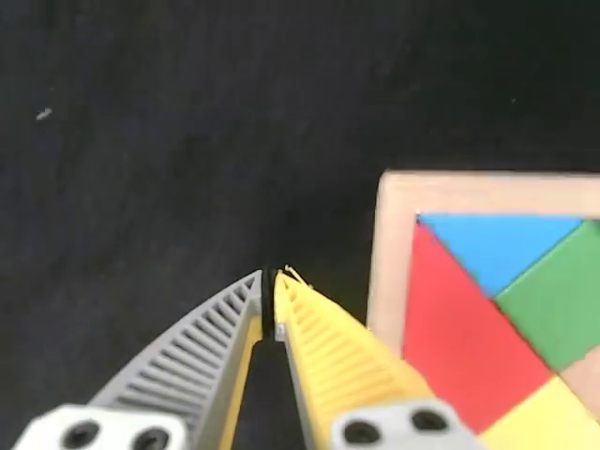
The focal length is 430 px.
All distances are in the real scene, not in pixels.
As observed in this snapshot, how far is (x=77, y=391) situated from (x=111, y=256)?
4.7 cm

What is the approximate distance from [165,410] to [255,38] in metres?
0.093

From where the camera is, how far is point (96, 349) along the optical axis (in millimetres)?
134

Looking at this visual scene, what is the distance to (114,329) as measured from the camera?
133 mm

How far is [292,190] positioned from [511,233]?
0.217 ft

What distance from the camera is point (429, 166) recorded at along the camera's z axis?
126mm

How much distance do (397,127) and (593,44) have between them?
0.060 metres

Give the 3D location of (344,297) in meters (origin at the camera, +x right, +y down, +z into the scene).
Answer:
(0.017, 0.024, 0.134)

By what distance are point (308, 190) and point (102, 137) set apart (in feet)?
0.198

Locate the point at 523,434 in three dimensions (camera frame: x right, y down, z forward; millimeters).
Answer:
(78, 72, 142)

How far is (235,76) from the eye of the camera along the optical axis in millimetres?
118

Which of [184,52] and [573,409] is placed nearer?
[184,52]

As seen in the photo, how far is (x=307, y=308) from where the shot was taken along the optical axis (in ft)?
0.361

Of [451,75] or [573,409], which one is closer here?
[451,75]

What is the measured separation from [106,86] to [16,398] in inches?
4.07

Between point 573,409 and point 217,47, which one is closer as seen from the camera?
point 217,47

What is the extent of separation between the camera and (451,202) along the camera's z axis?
0.123 metres

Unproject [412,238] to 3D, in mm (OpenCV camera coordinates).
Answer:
(36, 6, 126)

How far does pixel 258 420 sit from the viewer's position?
14.3 centimetres

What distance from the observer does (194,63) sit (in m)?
0.117

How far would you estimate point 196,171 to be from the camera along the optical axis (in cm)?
12.3
